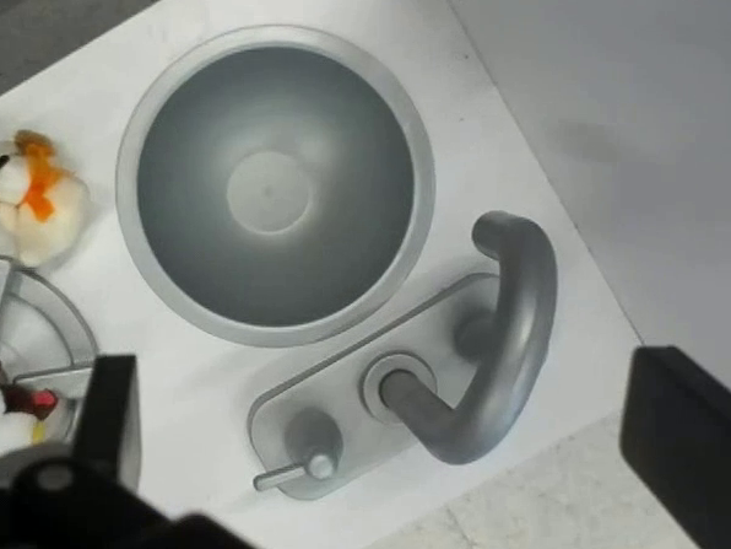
Input: I'm wondering how far the point at (364, 378) is from the point at (309, 105). Report lengths in millimeters. Just the number.
Output: 150
Input: Depth reading at the point at (250, 534) (millimeters)? Just the number.
Output: 498
Input: Compare the depth of the point at (364, 378) and the point at (617, 42). Which is farther?
Output: point at (364, 378)
Input: In this picture, how far from the camera is the faucet at (524, 327) (millimeters)? Just the number.
Output: 362
Input: Which is nearer to us in this shot, the point at (399, 312) or the point at (529, 528)?
Output: point at (399, 312)
